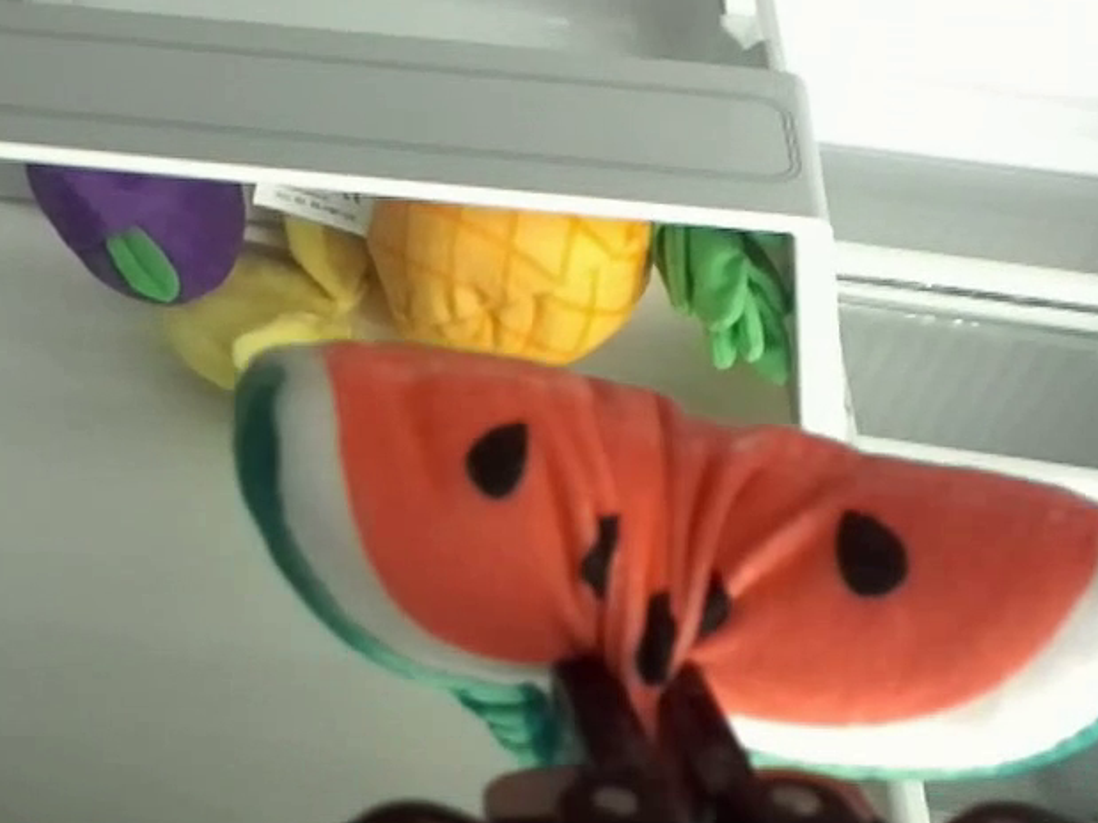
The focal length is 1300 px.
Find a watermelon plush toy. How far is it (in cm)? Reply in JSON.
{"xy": [923, 612], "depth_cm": 15.5}
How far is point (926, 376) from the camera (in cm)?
107.5
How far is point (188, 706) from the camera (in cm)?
47.4
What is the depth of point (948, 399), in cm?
107.2
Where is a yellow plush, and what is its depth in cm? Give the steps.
Pixel: (506, 281)
Edges: (375, 271), (638, 296)
Span in the image = sqrt((638 - 375)**2 + (296 - 271)**2) = 264 px
True span ~ 8.7 cm
Depth = focal length * true span / span in the image = 1300 * 8.7 / 264 = 42.8 cm
